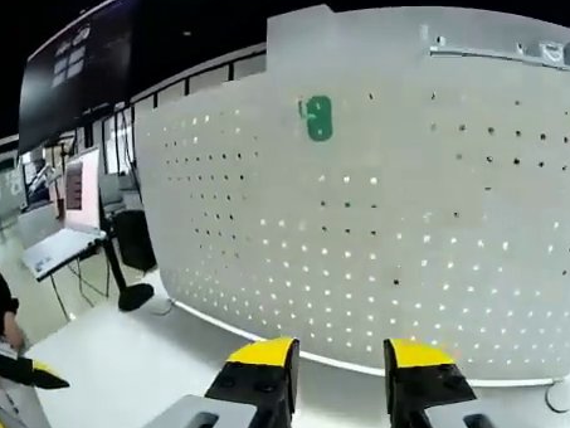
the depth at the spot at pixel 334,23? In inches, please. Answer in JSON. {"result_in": 91.3}
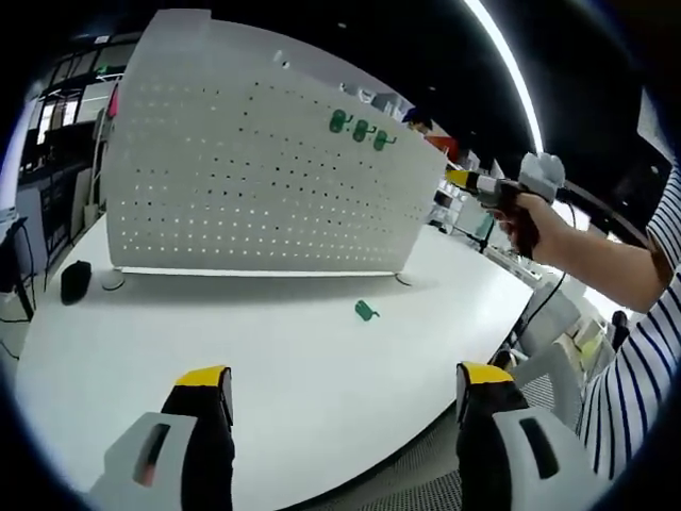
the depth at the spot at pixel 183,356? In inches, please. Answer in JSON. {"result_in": 8.1}
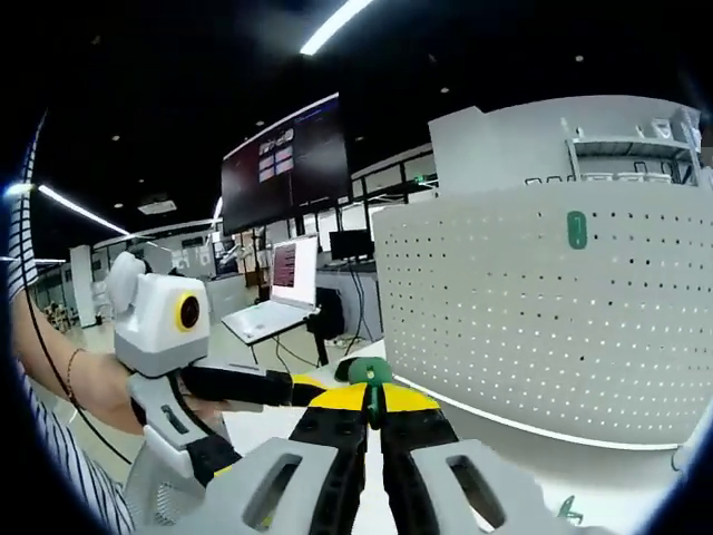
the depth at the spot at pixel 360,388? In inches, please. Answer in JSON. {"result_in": 3.9}
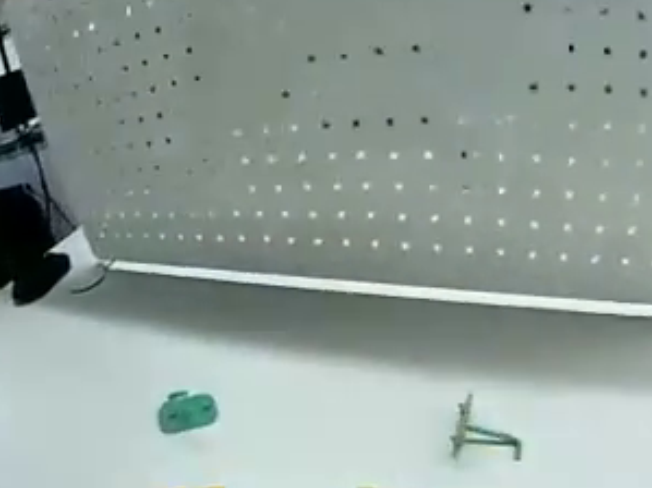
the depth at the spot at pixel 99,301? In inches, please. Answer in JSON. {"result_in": 18.7}
